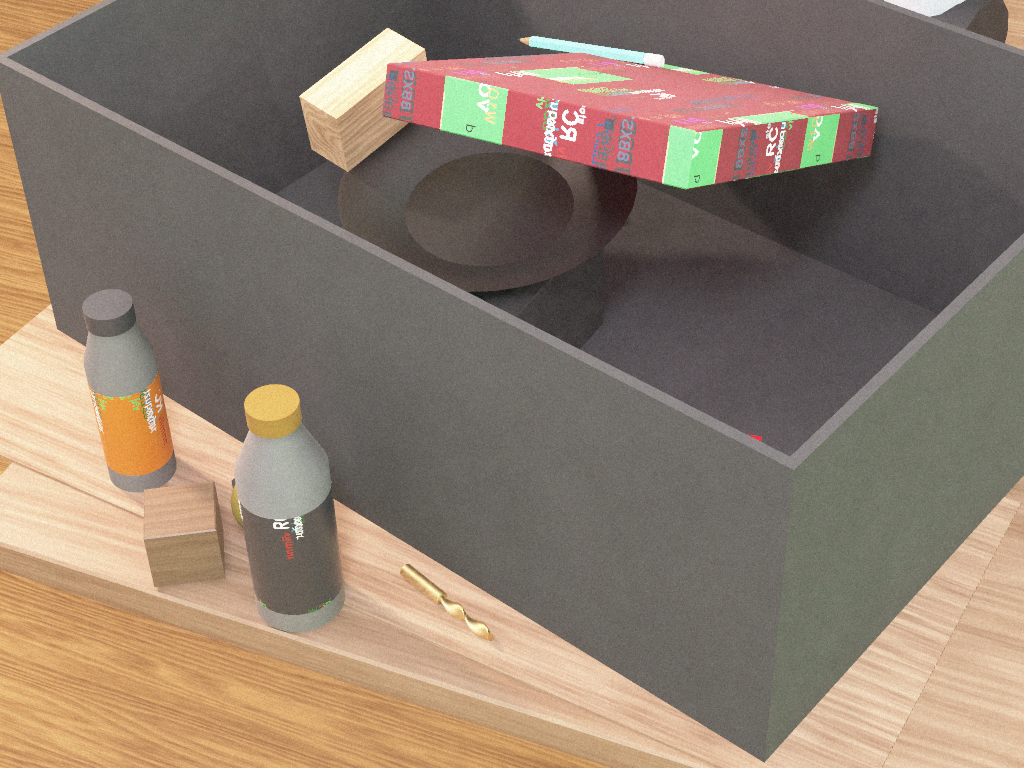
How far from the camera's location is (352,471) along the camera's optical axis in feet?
3.741

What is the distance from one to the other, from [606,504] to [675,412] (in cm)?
9.8

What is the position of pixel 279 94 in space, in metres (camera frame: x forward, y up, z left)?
(1.380, 0.215, 0.173)

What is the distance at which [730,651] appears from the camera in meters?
0.977

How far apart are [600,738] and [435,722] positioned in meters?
0.887

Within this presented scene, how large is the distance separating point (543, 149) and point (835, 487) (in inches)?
10.89

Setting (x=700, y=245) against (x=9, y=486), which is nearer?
(x=9, y=486)

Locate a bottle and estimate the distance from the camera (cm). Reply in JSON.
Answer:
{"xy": [288, 514], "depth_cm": 102.7}

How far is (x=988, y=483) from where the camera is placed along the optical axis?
1121mm

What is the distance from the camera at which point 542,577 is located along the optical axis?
1.060 m

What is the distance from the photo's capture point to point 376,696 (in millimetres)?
1925

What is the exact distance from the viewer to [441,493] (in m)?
1.085

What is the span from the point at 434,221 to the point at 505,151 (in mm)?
82

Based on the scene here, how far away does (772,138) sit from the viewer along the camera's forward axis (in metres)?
1.089

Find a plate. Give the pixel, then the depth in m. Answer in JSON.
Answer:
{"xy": [482, 208], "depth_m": 1.237}

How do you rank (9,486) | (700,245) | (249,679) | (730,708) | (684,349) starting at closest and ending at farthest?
1. (730,708)
2. (9,486)
3. (684,349)
4. (700,245)
5. (249,679)

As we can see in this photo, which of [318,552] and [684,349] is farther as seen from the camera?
[684,349]

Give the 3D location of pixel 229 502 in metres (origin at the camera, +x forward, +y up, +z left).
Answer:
(1.174, -0.075, 0.179)

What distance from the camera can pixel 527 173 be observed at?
1.258m
